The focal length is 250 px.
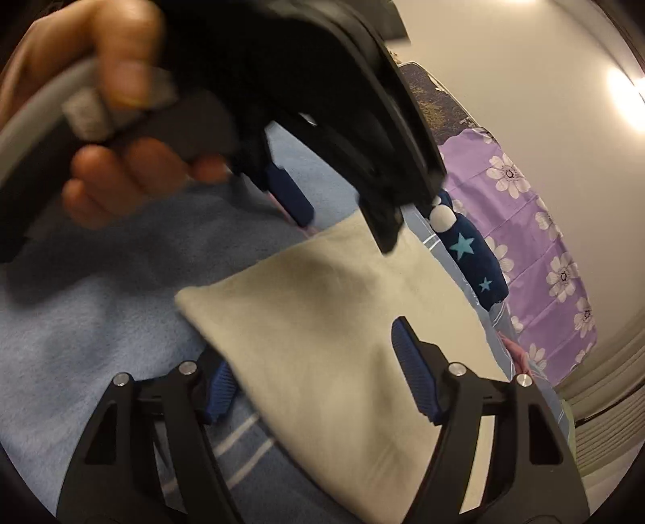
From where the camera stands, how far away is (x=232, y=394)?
7.6cm

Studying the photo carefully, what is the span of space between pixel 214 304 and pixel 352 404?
0.07m

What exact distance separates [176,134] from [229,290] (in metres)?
0.07

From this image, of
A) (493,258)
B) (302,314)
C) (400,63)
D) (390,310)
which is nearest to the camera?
(302,314)

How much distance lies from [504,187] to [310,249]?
1216mm

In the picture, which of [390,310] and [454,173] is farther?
[454,173]

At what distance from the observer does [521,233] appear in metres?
0.88

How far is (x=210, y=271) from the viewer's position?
104mm

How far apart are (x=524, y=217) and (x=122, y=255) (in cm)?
132.5

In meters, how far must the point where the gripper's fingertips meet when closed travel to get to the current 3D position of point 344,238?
0.07

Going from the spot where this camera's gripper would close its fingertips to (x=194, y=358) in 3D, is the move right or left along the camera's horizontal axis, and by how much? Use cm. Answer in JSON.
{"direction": "left", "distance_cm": 4.8}

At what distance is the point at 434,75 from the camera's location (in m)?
1.05

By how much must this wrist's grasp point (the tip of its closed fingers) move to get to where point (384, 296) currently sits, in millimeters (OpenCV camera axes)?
(40, -10, 30)

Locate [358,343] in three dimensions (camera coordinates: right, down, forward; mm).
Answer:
(19, 45, 123)

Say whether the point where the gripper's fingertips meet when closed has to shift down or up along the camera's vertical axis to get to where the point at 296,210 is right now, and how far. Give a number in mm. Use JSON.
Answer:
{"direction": "up", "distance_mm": 66}

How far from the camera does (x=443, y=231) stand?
1.589 ft

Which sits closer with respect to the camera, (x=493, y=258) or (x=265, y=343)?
(x=265, y=343)

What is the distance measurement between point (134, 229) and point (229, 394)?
0.08m

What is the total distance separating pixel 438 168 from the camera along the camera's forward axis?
8.2 cm

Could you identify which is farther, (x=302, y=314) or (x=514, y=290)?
(x=514, y=290)

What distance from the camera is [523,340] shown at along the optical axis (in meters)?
0.82

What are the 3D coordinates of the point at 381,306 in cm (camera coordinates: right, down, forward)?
(3.7, 3.2, 15.2)

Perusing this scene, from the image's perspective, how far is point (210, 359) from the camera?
7.6cm

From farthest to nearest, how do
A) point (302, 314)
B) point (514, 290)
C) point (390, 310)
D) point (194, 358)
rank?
point (514, 290)
point (390, 310)
point (302, 314)
point (194, 358)

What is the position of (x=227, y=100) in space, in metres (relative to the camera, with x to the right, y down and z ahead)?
(-0.031, -0.051, 0.066)

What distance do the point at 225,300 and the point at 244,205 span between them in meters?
0.07

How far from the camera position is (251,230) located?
0.441 feet
